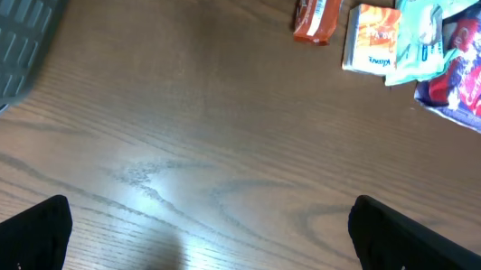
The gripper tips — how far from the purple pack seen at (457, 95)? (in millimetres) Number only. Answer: 350
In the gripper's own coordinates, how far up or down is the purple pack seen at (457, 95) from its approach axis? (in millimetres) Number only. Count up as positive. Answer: -54
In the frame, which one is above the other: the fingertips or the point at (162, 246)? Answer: the fingertips
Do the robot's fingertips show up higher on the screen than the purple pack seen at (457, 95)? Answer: no
